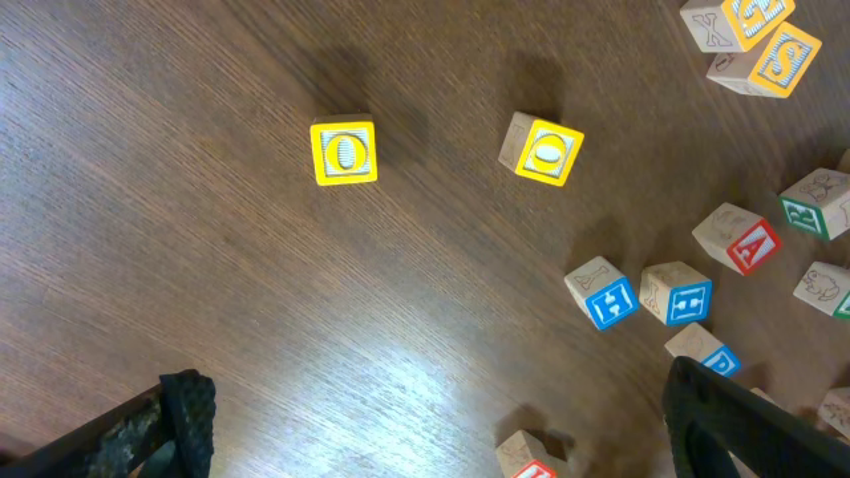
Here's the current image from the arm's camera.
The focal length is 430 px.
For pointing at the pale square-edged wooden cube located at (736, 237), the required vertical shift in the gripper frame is down.
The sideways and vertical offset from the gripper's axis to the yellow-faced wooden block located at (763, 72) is 0.179 m right and 0.052 m up.
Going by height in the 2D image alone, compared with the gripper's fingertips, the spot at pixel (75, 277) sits higher.
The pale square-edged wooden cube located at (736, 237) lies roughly 0.266 m from the fingertips.
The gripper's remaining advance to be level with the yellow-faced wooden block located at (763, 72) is 0.171 m.
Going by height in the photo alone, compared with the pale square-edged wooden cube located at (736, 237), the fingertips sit lower.
